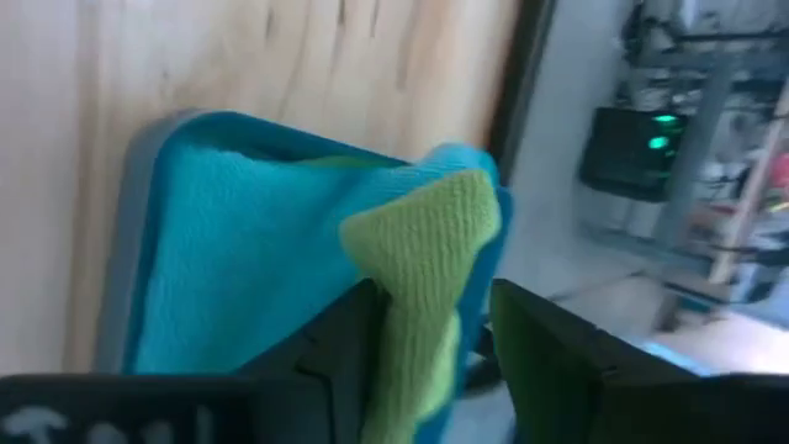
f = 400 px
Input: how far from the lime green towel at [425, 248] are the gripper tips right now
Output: 19 millimetres.
